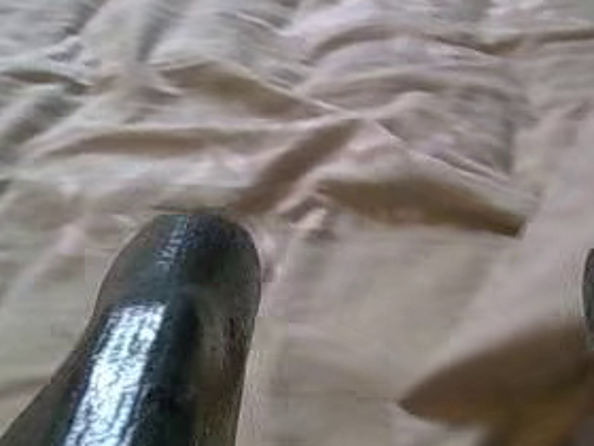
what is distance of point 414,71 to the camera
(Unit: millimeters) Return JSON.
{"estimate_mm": 540}
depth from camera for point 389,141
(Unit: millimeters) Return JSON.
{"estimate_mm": 471}
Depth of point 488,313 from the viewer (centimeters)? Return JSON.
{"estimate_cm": 28.7}
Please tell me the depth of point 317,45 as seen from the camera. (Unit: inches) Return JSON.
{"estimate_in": 22.3}
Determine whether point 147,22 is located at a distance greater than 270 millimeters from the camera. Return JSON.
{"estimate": true}
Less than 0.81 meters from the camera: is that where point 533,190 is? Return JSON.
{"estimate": true}
